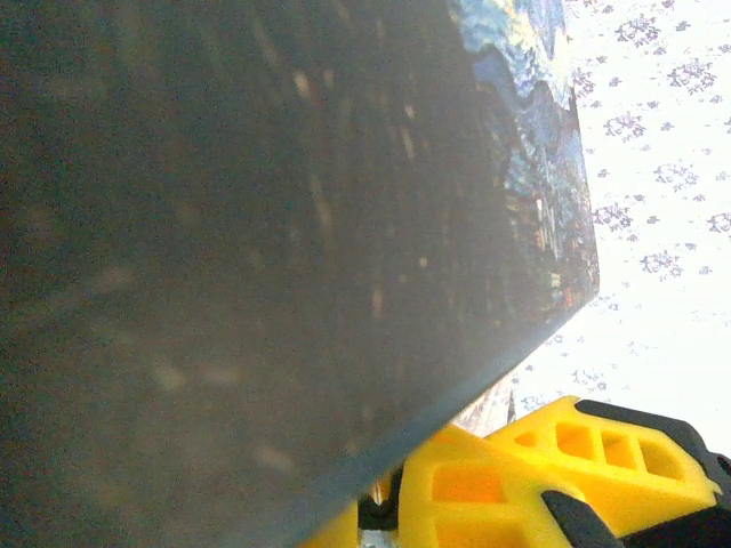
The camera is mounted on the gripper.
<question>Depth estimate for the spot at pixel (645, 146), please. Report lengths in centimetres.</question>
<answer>Roughly 57.0 centimetres from the viewpoint.</answer>
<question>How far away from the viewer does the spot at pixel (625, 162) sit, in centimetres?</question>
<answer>Close to 58.4 centimetres.</answer>
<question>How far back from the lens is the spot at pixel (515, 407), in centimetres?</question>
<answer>I'd estimate 69.7 centimetres.</answer>
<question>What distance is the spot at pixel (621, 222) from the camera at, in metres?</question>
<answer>Looks like 0.595 metres.</answer>
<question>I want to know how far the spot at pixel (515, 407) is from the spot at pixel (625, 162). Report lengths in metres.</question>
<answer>It comes to 0.387 metres.</answer>
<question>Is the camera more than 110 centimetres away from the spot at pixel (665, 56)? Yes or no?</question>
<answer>No</answer>
